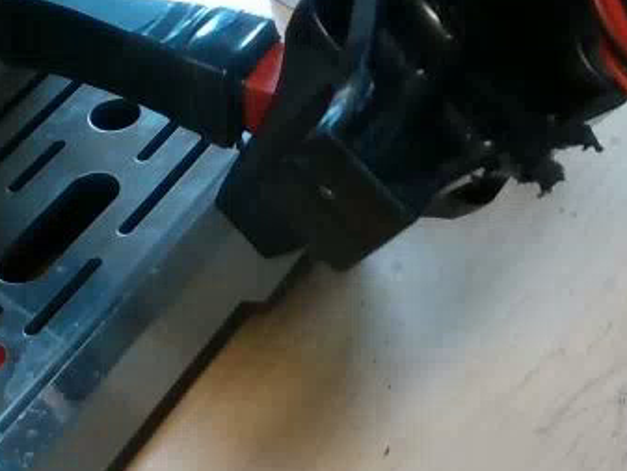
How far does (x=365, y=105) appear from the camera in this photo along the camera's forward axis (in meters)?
0.182

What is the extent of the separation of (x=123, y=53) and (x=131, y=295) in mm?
103

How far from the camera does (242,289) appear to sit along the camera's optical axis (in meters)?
0.387

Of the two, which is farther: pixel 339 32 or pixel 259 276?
pixel 259 276

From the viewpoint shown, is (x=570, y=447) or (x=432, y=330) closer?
(x=570, y=447)

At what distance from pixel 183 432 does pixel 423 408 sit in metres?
0.082

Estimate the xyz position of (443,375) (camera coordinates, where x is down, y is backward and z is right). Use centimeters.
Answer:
(4.9, -39.3, 4.5)

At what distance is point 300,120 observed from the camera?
0.785 feet

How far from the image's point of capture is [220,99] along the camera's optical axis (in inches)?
10.24

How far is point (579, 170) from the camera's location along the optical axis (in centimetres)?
46.4

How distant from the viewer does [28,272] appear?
36.6 cm

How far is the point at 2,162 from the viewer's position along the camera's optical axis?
1.308ft

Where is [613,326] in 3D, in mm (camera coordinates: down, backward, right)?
(33, -404, 106)

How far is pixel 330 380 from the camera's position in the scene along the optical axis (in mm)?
393

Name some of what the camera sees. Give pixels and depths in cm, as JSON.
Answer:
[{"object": "table", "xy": [443, 457], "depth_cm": 36.8}, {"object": "holder", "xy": [118, 28], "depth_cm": 27.1}, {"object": "drip tray", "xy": [108, 373], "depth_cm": 33.6}]

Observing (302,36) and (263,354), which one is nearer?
(302,36)

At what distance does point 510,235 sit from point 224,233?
4.89 inches

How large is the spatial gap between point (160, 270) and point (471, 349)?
4.60 inches
